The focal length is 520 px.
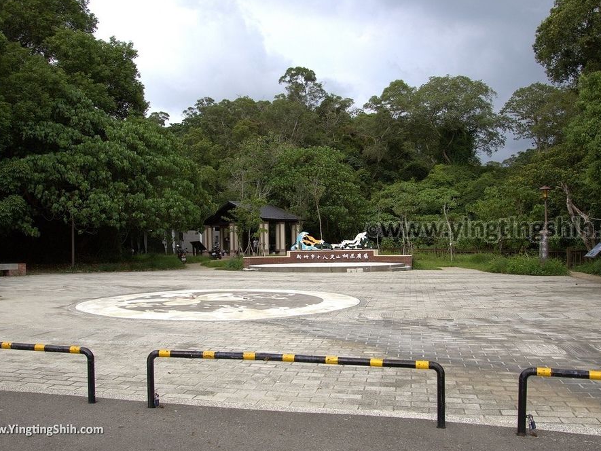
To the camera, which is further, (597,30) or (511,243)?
(511,243)

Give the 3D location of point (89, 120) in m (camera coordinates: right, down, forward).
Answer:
(-10.32, -5.13, 25.33)

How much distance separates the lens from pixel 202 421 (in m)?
4.52

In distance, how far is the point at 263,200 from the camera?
3160 cm

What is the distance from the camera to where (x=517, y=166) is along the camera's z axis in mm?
42223

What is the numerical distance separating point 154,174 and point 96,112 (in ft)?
13.5

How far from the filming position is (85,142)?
24.1 metres

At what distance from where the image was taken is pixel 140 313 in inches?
426

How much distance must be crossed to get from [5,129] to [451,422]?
76.4ft

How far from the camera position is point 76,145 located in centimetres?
2412

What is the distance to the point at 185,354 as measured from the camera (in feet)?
14.9

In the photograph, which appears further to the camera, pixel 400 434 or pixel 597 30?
pixel 597 30

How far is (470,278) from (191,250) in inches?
1263

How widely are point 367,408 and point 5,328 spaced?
7085mm

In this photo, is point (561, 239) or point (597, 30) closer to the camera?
point (597, 30)

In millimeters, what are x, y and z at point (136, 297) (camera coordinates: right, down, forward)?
(-4338, 1917, 13734)

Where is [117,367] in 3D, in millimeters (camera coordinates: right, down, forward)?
(-2268, 1758, 6436)

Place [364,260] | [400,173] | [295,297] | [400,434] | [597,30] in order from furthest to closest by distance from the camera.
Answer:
[400,173]
[364,260]
[597,30]
[295,297]
[400,434]

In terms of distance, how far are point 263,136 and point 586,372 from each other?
41.9 meters

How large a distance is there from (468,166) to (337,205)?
16376 mm

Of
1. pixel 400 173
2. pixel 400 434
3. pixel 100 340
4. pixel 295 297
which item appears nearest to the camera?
pixel 400 434

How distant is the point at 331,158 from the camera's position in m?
38.1

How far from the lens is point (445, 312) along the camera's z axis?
35.5ft
